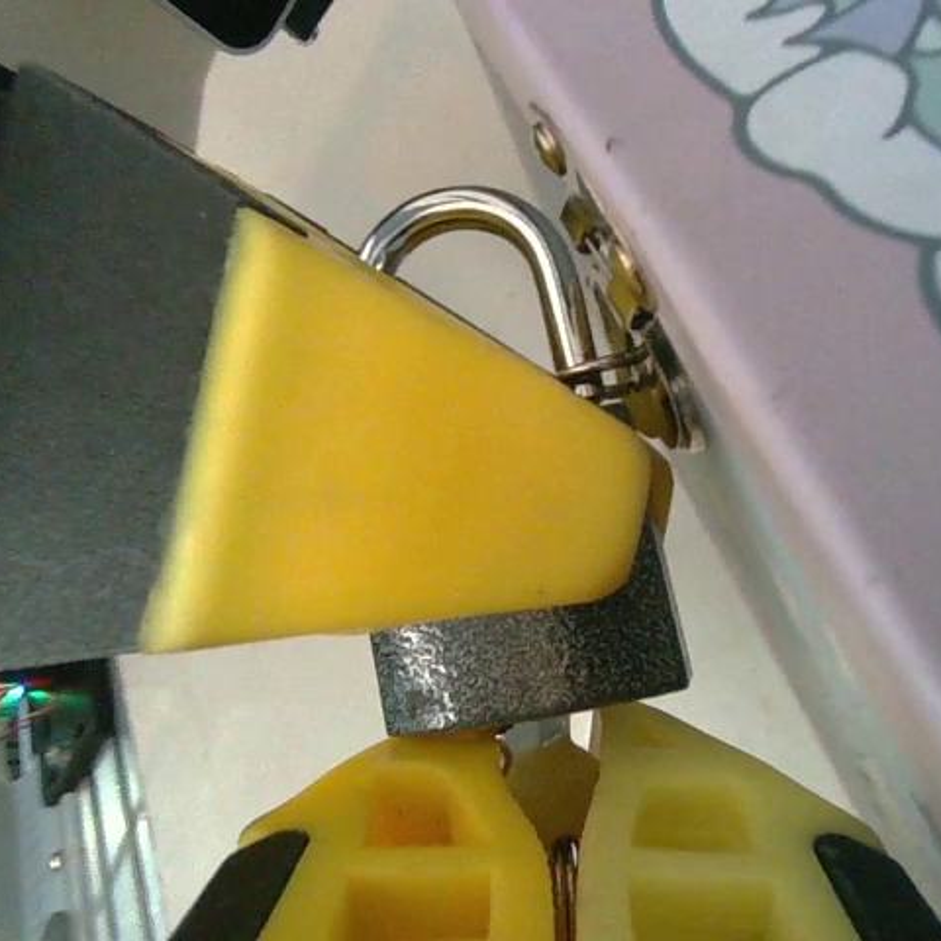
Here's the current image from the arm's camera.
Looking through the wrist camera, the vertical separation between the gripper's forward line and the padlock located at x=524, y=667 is 19 millimeters up.
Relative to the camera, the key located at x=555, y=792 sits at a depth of 75 millimeters.
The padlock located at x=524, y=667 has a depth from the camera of 79 millimeters.
